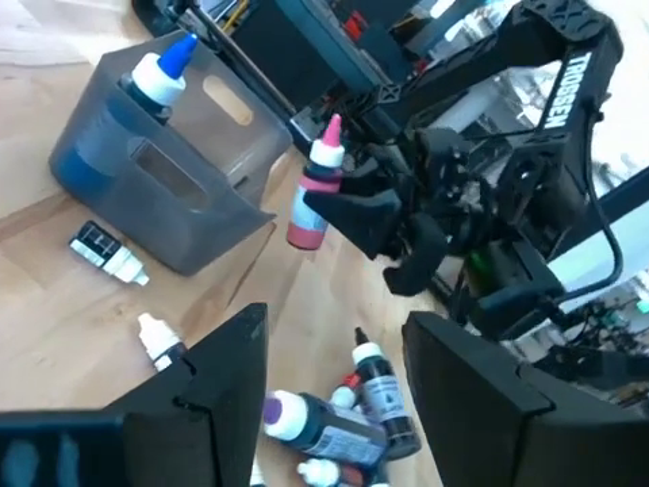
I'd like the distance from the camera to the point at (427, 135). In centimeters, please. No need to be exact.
About 33 centimeters
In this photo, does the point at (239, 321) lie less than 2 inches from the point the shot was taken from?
No
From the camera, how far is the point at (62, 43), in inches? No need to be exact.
About 12 inches
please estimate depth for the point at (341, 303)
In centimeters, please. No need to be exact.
About 40 centimeters
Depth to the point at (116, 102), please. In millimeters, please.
About 196 millimeters
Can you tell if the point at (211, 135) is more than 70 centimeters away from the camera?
No
